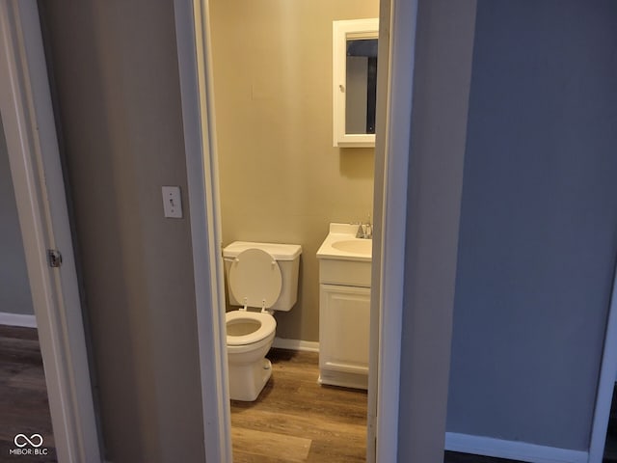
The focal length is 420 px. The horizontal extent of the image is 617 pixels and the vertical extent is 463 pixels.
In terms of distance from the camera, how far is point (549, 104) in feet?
4.79

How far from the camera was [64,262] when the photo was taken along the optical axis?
1.40m

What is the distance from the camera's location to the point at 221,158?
259cm

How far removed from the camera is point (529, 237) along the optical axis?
5.12 feet

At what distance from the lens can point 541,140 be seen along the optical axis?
149cm

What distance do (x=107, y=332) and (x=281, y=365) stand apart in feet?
4.16

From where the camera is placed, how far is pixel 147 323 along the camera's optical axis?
1461 millimetres

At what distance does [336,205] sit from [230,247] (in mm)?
686

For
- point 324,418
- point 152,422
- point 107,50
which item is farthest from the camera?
point 324,418

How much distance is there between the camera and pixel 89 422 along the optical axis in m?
1.54

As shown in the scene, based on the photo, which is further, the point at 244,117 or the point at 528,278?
the point at 244,117

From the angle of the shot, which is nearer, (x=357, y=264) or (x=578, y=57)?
(x=578, y=57)

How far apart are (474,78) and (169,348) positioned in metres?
1.44

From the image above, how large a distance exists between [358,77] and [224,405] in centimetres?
176

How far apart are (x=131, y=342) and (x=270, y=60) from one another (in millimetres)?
1699

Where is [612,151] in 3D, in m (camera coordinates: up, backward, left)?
(0.27, -1.45, -1.05)

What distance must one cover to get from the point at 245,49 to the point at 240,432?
6.69ft

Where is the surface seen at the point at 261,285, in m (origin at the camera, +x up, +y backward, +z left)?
(-0.32, -2.44, 0.27)

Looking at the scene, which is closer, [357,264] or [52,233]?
[52,233]

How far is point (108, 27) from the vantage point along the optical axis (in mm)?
1268

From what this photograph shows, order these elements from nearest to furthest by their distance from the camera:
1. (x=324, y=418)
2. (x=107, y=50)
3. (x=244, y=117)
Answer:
1. (x=107, y=50)
2. (x=324, y=418)
3. (x=244, y=117)

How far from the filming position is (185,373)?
147cm

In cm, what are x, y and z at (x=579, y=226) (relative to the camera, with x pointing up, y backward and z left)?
(2, -152, -98)
